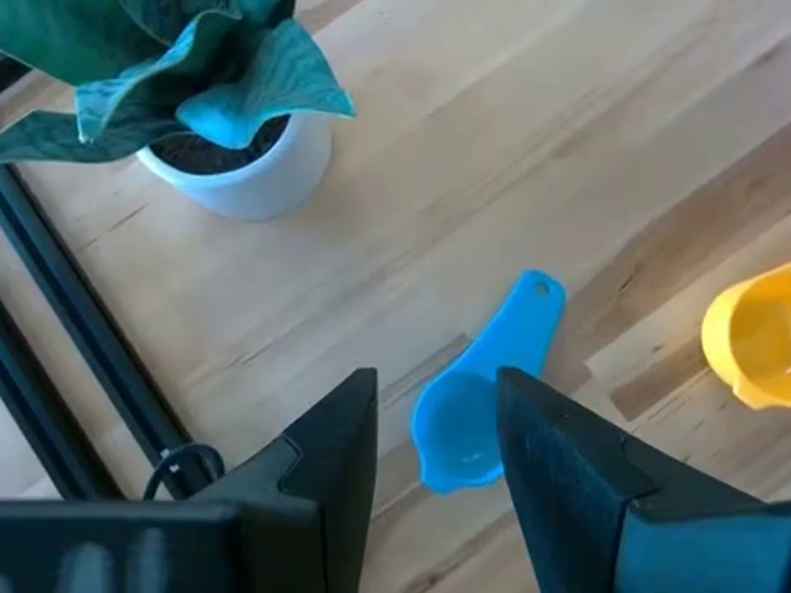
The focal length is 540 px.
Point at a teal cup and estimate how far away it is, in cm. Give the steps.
Pixel: (477, 417)
Opposite edges: (438, 491), (524, 270)
Span in the image = sqrt((524 - 438)^2 + (491 - 270)^2) = 237 px
True span ≈ 13.6 cm
Depth = focal length * true span / span in the image = 540 * 13.6 / 237 = 31.0 cm
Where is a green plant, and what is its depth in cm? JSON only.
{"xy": [229, 163], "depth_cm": 26.9}
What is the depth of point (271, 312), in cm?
33.1
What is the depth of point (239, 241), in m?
0.34
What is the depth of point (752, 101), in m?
0.33
